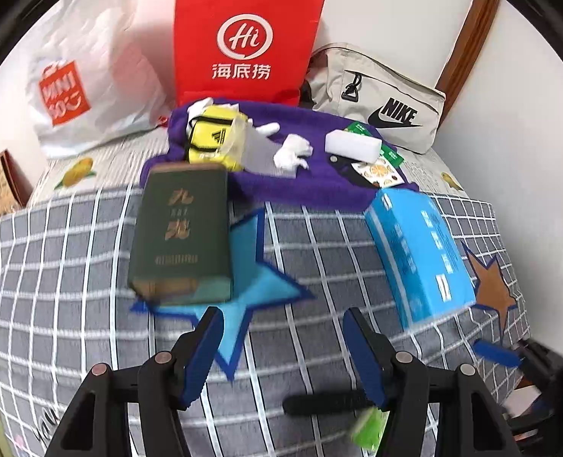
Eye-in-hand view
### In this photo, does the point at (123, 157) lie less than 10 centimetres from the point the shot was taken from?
no

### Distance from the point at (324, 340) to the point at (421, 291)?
A string stretched from the point at (421, 291) to the point at (324, 340) would measure 10.3 centimetres.

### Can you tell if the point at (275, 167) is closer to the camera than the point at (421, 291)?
no

